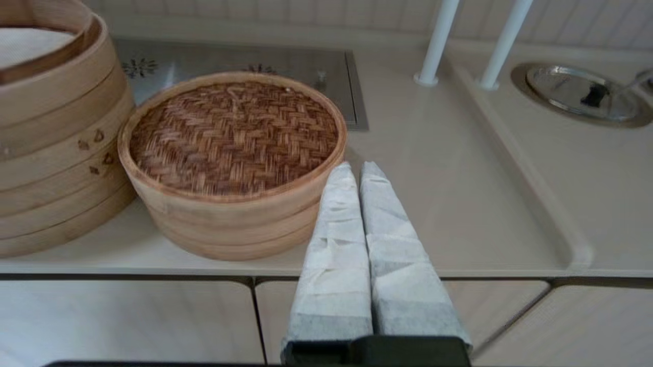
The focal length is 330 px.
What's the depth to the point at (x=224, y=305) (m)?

0.436 metres

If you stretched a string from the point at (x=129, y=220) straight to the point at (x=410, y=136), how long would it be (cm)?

45.4 centimetres

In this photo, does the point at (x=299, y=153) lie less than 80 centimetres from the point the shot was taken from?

yes

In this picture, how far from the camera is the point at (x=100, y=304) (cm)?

42.3 centimetres

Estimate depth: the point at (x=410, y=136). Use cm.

58.3 centimetres

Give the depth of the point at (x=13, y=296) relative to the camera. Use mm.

396 millimetres

